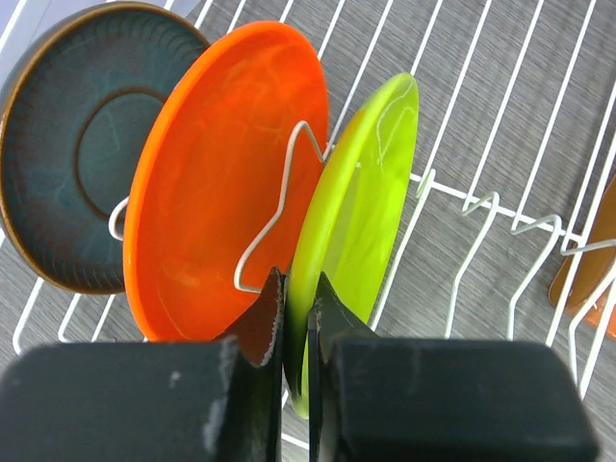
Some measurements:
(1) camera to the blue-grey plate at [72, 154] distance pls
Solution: About 15.7cm.
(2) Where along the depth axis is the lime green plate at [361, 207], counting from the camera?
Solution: About 20.8cm.
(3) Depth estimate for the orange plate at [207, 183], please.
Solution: About 14.9cm.
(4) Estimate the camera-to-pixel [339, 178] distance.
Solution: About 11.3cm.
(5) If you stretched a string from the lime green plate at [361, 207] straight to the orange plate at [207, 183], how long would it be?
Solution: About 9.1cm.
